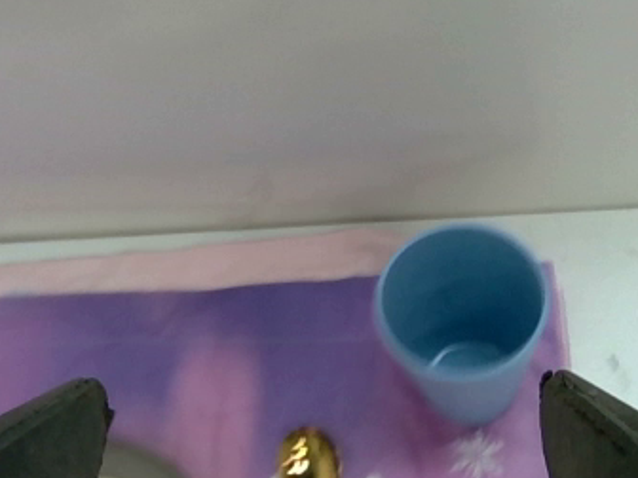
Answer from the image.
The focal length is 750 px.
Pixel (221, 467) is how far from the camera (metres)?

Looks like 0.480 m.

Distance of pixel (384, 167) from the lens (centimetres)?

50.8 cm.

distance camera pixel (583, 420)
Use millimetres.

Pixel (583, 420) sits about 119 mm away.

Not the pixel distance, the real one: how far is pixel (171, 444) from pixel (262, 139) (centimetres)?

I get 21.0 cm.

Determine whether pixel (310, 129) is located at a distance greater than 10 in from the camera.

Yes

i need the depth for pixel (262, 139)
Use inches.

I'd say 19.3 in.

